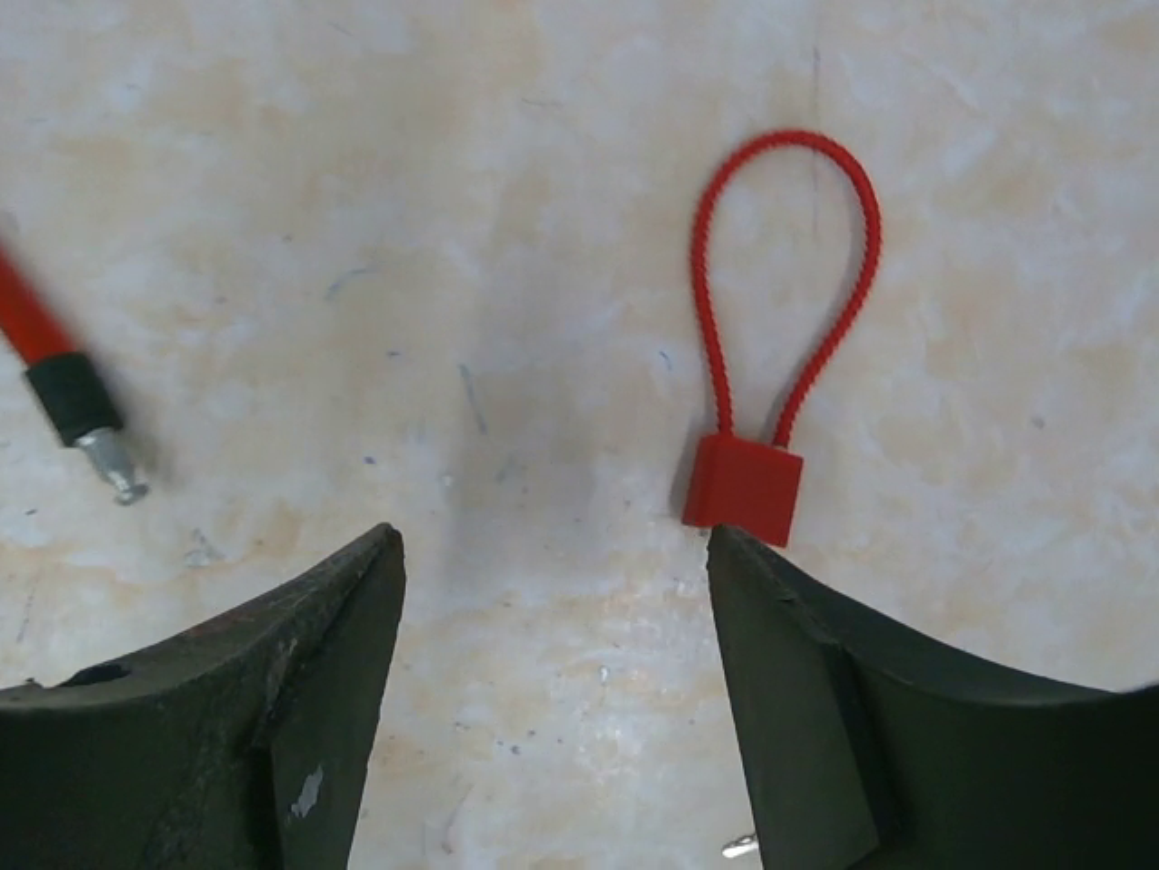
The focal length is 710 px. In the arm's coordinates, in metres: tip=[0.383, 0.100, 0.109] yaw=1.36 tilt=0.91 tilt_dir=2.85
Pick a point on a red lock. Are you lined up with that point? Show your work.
Red lock: pixel (747, 481)
Where the gripper would land if it went straight down: (539, 509)
Offset right in the image ≈ 0.065 m
Offset up in the image ≈ 0.010 m
Image right, in the arm's axes = (cos(yaw), sin(yaw)) = (cos(1.36), sin(1.36)) = (0.209, 0.978)
Image up, in the arm's axes = (-sin(yaw), cos(yaw)) = (-0.978, 0.209)
Move = offset right · image right + offset up · image up = 0.065 · (0.209, 0.978) + 0.010 · (-0.978, 0.209) = (0.004, 0.066) m
Target = tip + move = (0.383, 0.100) + (0.004, 0.066) = (0.387, 0.166) m
Distance to move = √(0.004² + 0.066²) = 0.066 m
Lined up (within 0.02 m)? 0.066 ≥ 0.02, so no
